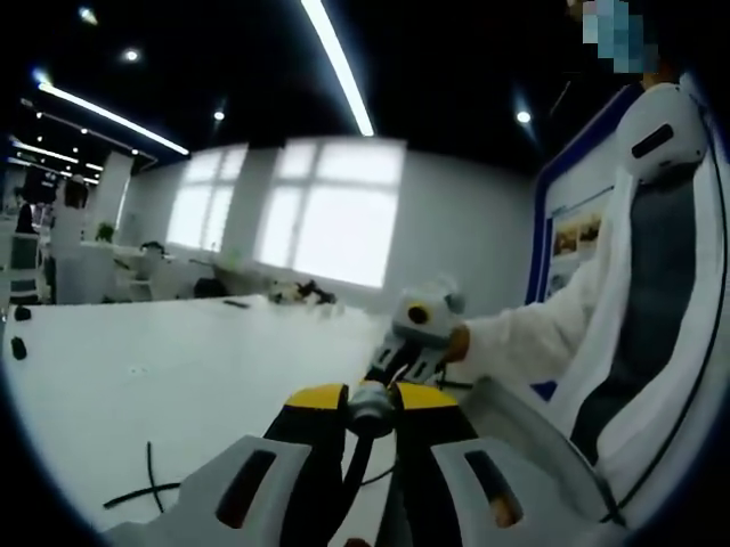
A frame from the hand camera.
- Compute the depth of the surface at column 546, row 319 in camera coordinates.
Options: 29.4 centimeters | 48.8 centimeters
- 29.4 centimeters
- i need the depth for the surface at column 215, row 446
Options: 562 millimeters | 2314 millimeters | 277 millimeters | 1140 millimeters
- 277 millimeters
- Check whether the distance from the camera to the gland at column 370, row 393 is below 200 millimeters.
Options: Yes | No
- Yes
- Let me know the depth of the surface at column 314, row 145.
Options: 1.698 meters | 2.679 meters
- 2.679 meters
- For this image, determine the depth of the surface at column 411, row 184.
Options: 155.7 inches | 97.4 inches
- 97.4 inches
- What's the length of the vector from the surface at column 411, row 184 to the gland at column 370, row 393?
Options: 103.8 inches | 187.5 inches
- 103.8 inches
